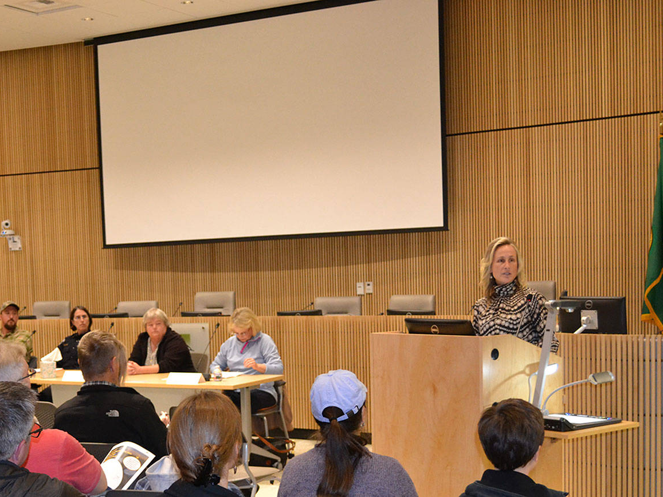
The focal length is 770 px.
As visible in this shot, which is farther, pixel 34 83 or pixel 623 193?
pixel 34 83

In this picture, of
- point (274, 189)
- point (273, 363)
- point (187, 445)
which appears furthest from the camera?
point (274, 189)

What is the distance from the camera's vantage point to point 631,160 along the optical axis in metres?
7.51

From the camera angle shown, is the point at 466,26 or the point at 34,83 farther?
the point at 34,83

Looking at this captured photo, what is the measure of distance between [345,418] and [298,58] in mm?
6965

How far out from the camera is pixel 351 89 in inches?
333

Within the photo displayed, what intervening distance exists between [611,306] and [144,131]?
21.6 feet

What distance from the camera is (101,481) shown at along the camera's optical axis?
2737 mm

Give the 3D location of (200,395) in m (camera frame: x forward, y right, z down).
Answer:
(2.30, -0.39, 0.44)

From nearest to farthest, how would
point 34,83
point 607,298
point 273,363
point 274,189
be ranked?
point 607,298 < point 273,363 < point 274,189 < point 34,83

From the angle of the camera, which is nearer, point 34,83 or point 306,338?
point 306,338

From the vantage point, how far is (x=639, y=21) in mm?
7420

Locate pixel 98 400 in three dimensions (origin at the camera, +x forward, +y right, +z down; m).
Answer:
(3.54, -1.07, 0.70)

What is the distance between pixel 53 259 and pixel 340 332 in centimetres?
508

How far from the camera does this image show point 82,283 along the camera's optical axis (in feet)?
33.9

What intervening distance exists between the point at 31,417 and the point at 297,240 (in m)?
7.08

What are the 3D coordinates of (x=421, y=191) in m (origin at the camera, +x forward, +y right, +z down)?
(8.15, 0.95, -0.60)

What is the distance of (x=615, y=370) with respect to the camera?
4237 mm

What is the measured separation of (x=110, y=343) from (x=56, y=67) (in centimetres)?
780

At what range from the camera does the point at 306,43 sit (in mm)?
8681

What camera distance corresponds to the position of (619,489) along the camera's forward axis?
4252 mm

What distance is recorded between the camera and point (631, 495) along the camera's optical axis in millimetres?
4213

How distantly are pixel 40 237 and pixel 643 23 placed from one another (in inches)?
312
